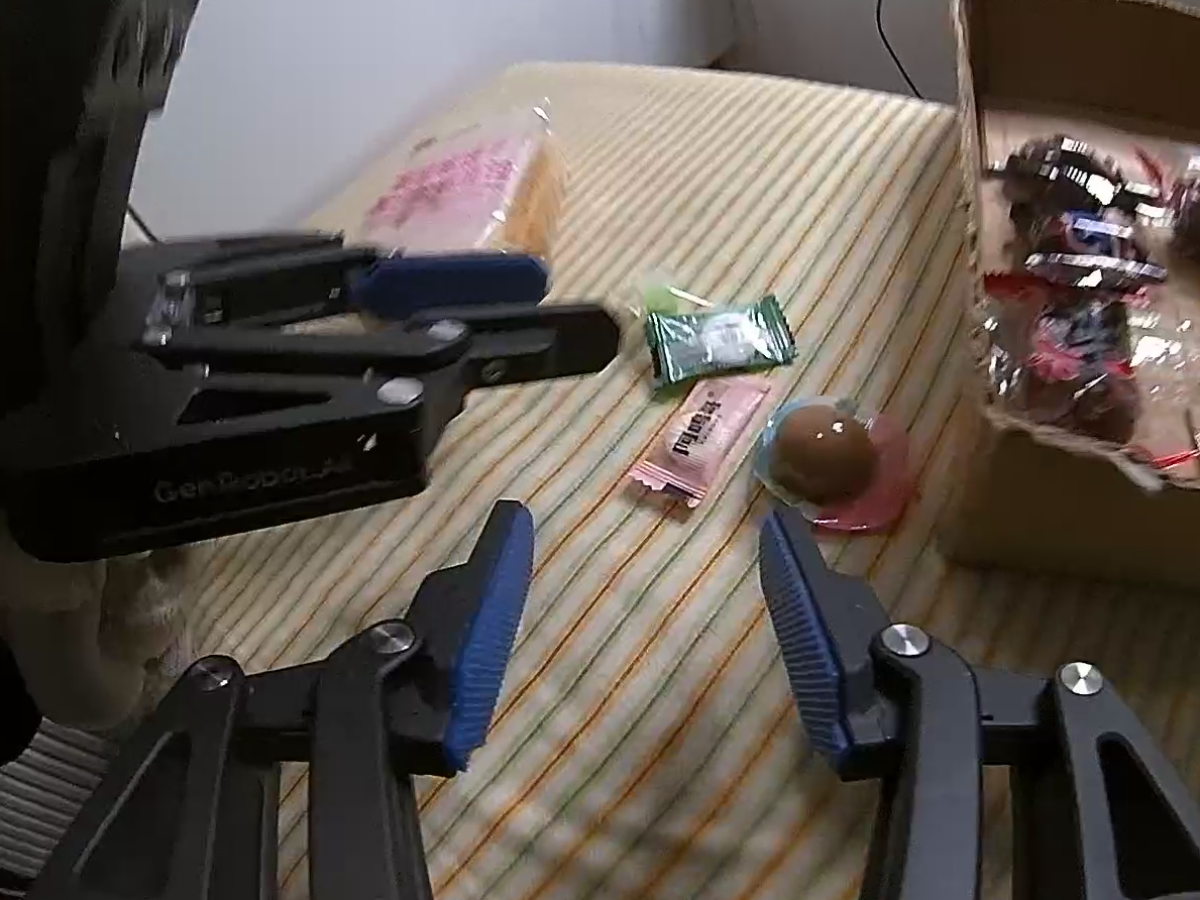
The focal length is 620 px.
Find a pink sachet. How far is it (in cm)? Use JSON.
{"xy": [694, 442], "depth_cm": 18.1}
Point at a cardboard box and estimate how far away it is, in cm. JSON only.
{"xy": [1042, 497], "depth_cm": 9.8}
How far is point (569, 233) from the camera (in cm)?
26.9
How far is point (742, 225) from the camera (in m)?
0.241
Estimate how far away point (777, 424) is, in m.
0.176
